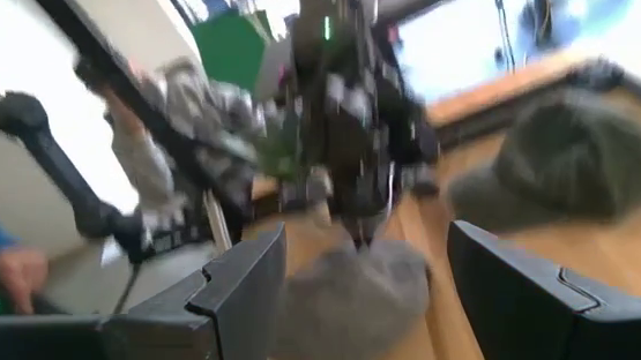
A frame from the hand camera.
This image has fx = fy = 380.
> Please report the distance between the lens and the point at [7, 150]. Give it in centimeters. Use a full sentence.
The point at [7, 150] lies at roughly 254 cm from the camera.
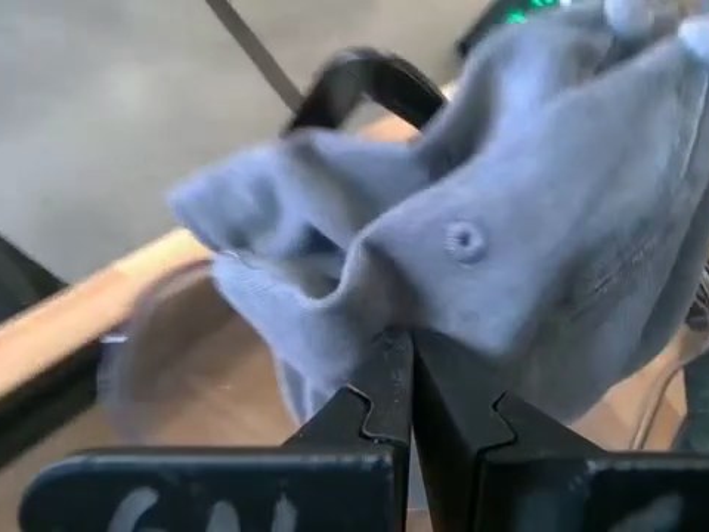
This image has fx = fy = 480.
> Please report the distance between the lens and the point at [423, 179]. Give it in centimeters. Use a full sentence.
The point at [423, 179] lies at roughly 13 cm from the camera.
